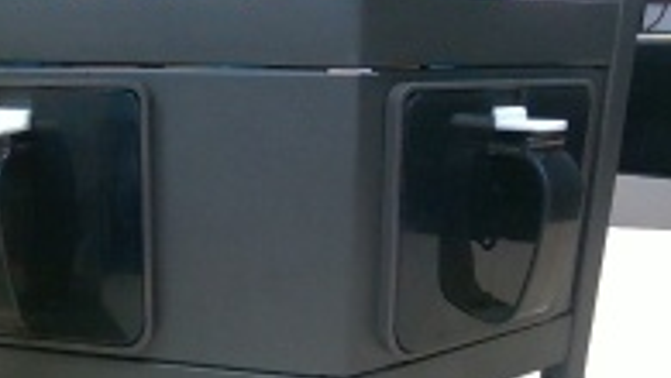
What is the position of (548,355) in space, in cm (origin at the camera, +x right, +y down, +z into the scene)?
(7.2, 5.7, 25.8)

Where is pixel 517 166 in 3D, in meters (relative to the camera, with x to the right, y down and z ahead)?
(0.048, -0.005, 0.204)

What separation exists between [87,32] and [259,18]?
0.05 m

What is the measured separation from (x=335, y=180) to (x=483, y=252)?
54mm

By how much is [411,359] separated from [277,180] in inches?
2.64

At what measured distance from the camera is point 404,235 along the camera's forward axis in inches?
7.83

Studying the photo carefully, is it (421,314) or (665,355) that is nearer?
(421,314)

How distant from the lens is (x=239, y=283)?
20.0cm

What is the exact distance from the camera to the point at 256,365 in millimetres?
203

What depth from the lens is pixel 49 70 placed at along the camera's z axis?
200mm

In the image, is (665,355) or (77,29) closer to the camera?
(77,29)

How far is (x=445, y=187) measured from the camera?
20.7cm

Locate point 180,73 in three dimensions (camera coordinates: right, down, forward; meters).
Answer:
(-0.040, -0.029, 0.194)

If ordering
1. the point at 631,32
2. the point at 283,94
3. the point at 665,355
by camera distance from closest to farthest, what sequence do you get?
1. the point at 283,94
2. the point at 631,32
3. the point at 665,355

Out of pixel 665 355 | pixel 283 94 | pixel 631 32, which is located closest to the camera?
pixel 283 94

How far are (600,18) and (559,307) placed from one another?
94 millimetres

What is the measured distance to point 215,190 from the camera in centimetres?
19.7

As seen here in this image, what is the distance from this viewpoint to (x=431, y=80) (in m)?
0.20

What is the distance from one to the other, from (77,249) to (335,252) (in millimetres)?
73

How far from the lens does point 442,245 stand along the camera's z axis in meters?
0.21

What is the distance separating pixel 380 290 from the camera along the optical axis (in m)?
0.20
